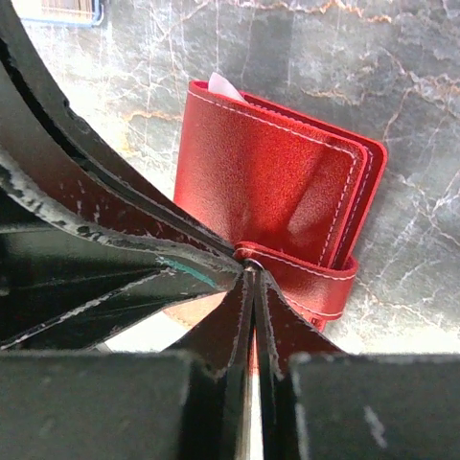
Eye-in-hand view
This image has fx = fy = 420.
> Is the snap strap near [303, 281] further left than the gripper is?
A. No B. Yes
A
